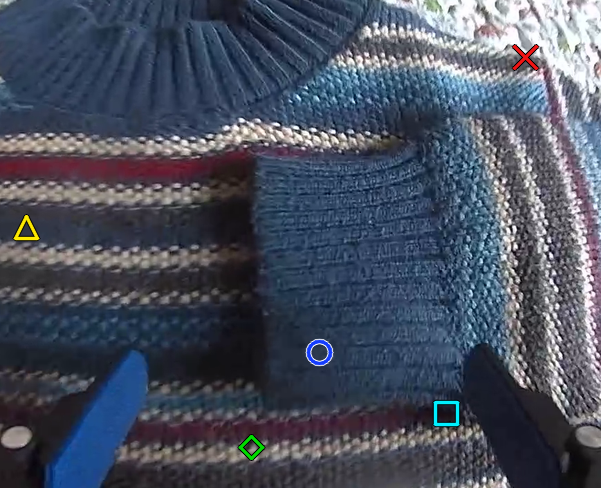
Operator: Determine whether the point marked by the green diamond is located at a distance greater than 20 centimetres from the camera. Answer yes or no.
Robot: No
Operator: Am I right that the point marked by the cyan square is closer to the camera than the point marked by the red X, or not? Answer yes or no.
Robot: Yes
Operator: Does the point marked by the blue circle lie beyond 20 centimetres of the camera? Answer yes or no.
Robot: No
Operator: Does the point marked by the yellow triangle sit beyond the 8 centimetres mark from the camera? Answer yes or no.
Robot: Yes
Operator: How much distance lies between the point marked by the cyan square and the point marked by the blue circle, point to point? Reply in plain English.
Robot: 5.3 centimetres
